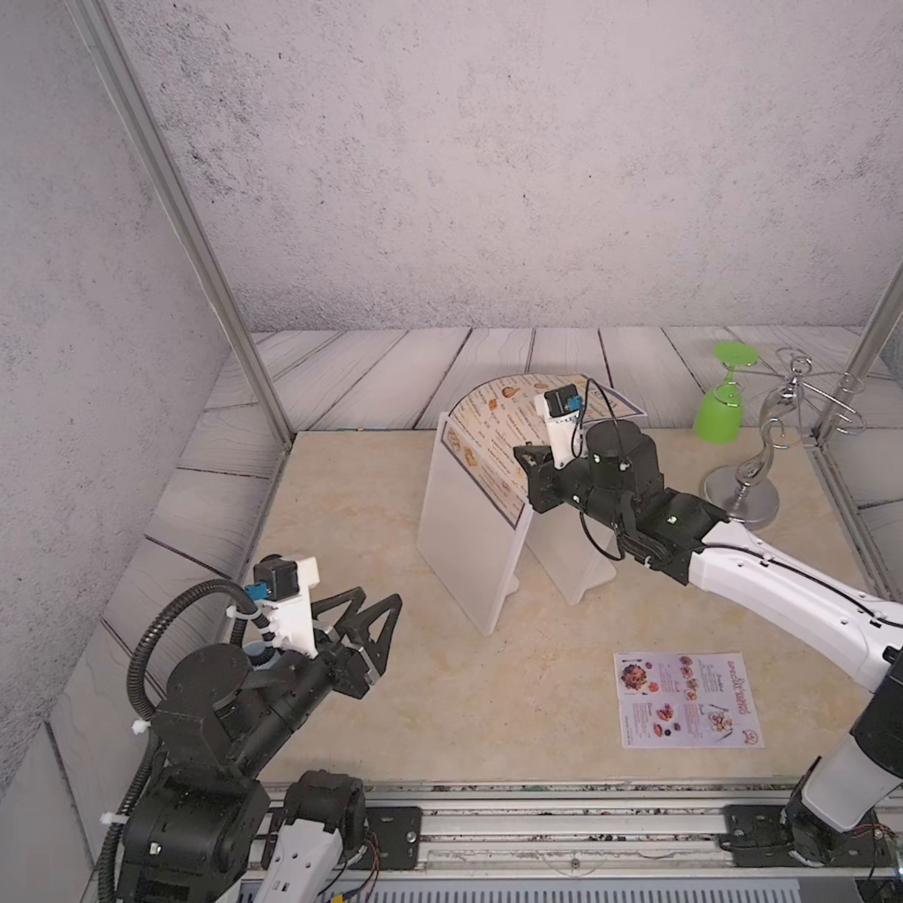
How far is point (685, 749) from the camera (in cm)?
82.7
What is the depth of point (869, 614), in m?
0.47
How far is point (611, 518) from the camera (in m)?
0.61
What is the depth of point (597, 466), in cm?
57.7
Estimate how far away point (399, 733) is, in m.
0.84
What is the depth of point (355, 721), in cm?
85.3
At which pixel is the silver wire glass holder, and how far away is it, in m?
(817, 404), 0.913 m
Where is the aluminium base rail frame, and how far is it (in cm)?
(636, 830), 75.8 cm
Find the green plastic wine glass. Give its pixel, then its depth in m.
(719, 410), 1.029 m
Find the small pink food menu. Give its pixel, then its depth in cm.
(690, 699), 87.1 cm
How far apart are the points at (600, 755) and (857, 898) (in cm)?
34.7
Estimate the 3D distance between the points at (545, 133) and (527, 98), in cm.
5.1
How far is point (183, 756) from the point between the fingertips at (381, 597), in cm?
22.8
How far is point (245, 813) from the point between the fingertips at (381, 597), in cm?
22.9
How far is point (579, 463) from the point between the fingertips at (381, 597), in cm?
26.6
